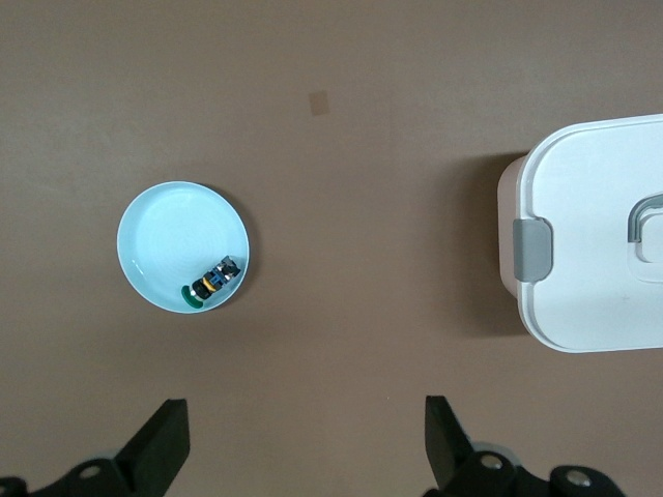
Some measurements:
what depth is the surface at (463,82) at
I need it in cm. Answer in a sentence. Judging by eye, the surface at (463,82) is 51.9 cm from the camera.
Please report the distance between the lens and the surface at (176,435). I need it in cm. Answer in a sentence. From the lens, the surface at (176,435) is about 13.9 cm away.
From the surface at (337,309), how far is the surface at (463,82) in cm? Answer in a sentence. The surface at (337,309) and the surface at (463,82) sit about 34.9 cm from each other.
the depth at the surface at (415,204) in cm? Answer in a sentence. Judging by eye, the surface at (415,204) is 54.9 cm from the camera.
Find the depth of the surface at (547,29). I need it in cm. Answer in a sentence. The surface at (547,29) has a depth from the camera of 50.5 cm.
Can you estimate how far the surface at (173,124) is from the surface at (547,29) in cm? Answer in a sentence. The distance of the surface at (547,29) from the surface at (173,124) is about 50.2 cm.
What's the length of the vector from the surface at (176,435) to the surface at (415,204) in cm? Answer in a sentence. A string stretched from the surface at (176,435) to the surface at (415,204) would measure 46.1 cm.
